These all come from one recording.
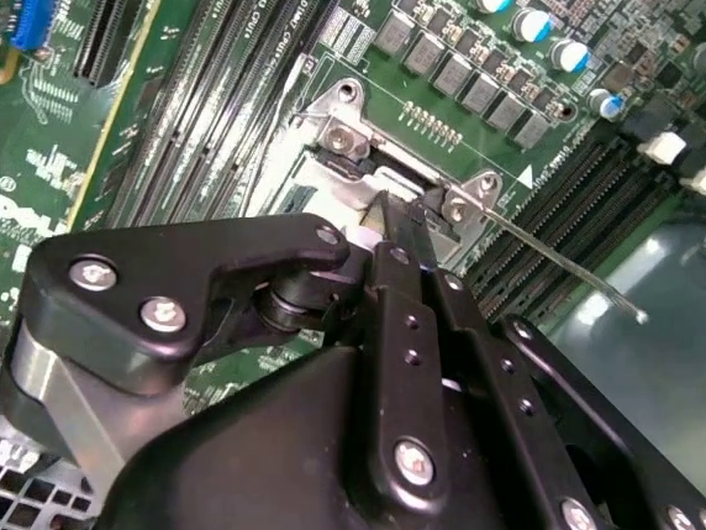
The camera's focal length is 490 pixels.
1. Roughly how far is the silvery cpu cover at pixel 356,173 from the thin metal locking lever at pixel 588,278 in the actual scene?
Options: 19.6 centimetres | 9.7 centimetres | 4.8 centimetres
9.7 centimetres
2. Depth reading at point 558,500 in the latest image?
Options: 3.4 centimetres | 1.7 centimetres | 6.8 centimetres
6.8 centimetres
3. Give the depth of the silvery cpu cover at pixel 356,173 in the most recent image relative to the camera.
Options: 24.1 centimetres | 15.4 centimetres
15.4 centimetres
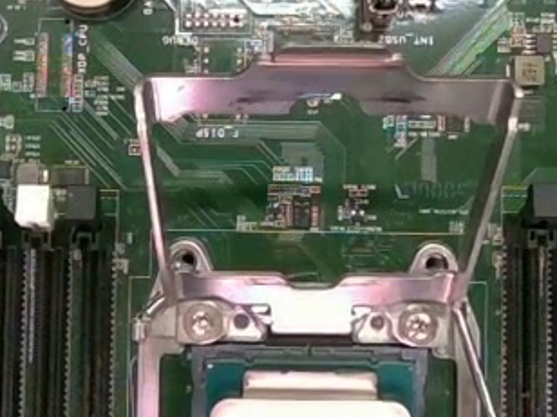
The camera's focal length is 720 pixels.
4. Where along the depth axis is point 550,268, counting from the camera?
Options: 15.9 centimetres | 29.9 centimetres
15.9 centimetres
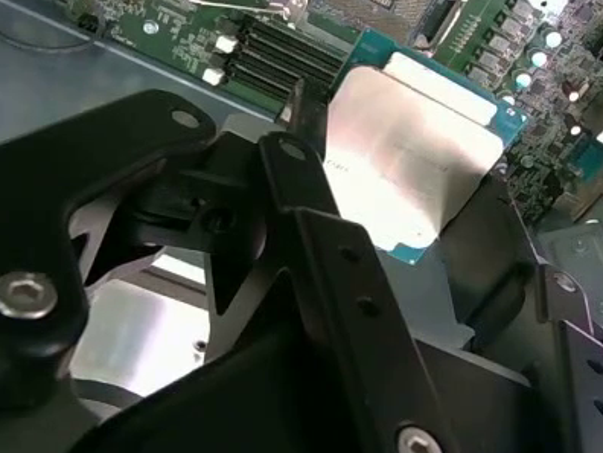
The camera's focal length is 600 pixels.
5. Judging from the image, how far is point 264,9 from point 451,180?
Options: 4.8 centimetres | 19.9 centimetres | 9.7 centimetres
19.9 centimetres
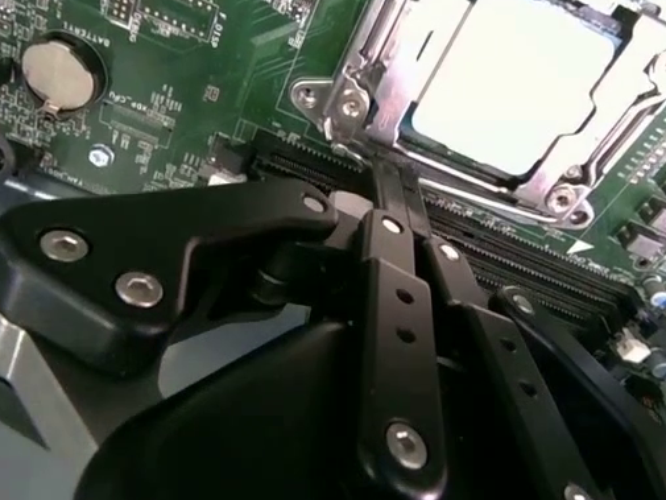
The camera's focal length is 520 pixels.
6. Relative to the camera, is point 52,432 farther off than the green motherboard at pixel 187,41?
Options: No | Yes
No
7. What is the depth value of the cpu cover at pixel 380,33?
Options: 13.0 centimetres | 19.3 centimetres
13.0 centimetres
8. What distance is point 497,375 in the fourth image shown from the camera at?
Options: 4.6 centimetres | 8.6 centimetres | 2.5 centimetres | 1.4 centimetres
8.6 centimetres
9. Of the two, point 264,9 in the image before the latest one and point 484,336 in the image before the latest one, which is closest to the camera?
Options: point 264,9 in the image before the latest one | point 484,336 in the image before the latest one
point 484,336 in the image before the latest one
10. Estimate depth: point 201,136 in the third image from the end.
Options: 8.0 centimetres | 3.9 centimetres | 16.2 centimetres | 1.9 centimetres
16.2 centimetres
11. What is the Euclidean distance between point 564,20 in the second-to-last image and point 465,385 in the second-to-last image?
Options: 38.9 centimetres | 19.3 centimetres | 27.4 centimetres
27.4 centimetres
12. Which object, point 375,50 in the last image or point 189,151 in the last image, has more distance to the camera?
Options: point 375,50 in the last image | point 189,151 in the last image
point 189,151 in the last image
